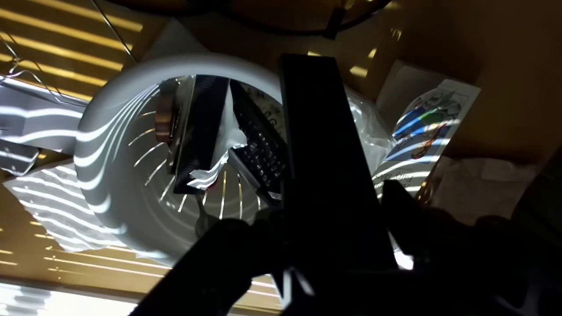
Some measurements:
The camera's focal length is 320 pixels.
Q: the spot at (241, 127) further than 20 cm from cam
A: yes
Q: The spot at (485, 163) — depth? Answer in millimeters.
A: 518 mm
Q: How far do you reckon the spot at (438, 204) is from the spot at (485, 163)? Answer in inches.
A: 3.8 in
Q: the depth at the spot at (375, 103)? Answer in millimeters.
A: 462 mm
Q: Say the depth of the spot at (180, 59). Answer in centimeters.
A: 26.0 cm
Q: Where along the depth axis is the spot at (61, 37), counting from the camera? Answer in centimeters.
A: 40.5 cm
